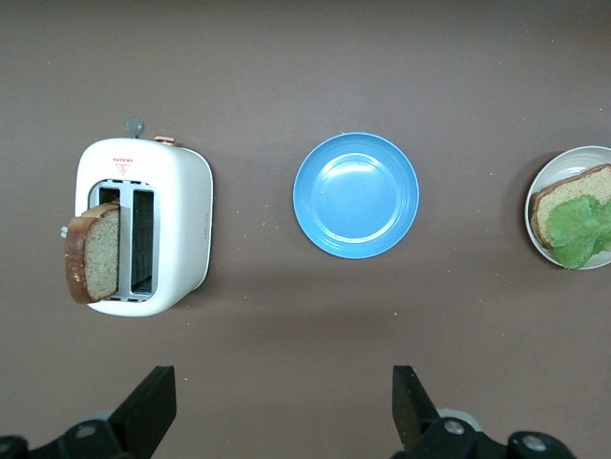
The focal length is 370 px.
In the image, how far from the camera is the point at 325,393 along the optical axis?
64.8 centimetres

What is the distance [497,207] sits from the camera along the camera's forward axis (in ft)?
2.00

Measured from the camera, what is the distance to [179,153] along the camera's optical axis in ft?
1.57

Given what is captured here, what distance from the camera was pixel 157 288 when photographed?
45.5 cm

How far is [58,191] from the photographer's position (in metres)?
0.60

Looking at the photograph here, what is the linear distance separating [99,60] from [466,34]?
580 millimetres

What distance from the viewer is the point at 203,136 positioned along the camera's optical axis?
1.947 feet

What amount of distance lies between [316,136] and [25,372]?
0.65 metres

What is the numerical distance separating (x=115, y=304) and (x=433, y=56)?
0.59m

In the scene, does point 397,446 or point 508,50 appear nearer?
point 508,50

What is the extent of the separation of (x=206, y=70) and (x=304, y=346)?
48.1cm

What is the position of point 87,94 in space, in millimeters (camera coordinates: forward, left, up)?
(584, 353, 222)

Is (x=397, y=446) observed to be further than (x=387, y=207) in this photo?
Yes

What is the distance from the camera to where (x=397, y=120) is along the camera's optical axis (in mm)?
593

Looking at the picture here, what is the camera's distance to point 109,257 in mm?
434

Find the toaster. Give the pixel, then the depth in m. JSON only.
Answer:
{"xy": [143, 227], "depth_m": 0.484}

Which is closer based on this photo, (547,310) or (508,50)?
(508,50)

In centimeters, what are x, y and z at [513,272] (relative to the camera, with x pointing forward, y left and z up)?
(62.4, -34.7, -6.5)
